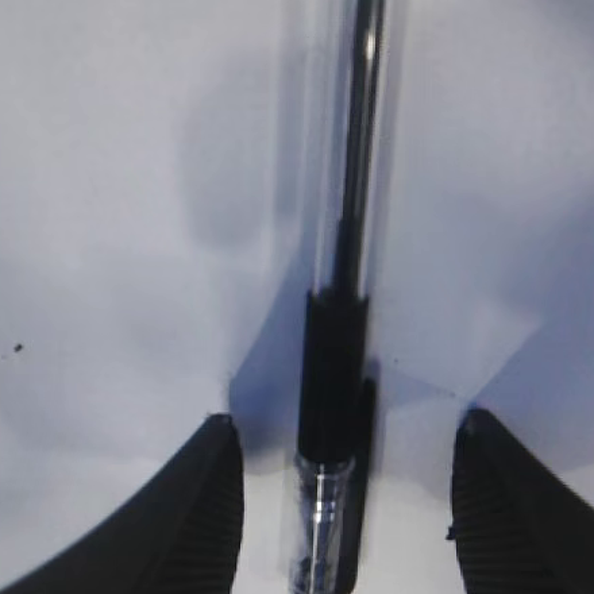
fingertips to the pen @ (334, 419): 1.1 cm.
